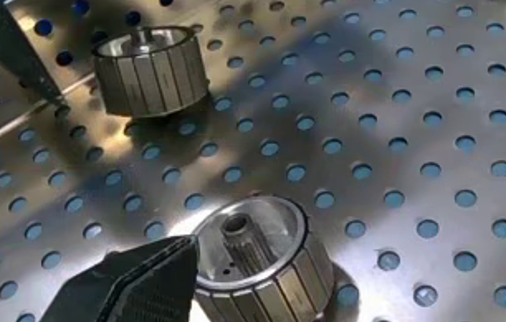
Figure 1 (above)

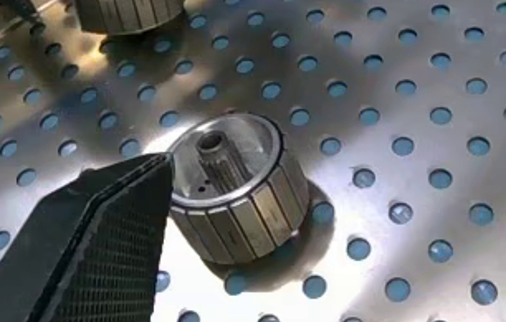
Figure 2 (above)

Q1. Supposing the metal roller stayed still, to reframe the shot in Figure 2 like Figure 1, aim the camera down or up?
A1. up

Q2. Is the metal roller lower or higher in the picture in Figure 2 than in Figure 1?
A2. higher

